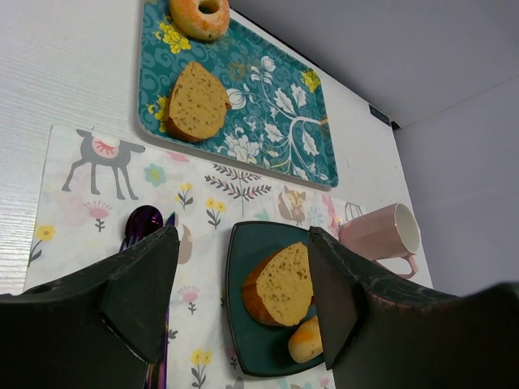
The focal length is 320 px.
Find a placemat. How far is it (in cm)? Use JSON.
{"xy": [100, 176], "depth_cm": 32.1}
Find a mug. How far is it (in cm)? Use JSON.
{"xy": [386, 232], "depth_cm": 48.1}
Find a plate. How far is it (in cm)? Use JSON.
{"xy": [260, 344], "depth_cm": 36.3}
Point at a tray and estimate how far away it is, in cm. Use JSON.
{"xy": [276, 130], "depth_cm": 53.4}
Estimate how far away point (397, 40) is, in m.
0.673
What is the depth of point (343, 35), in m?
0.670
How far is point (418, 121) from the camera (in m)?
0.912
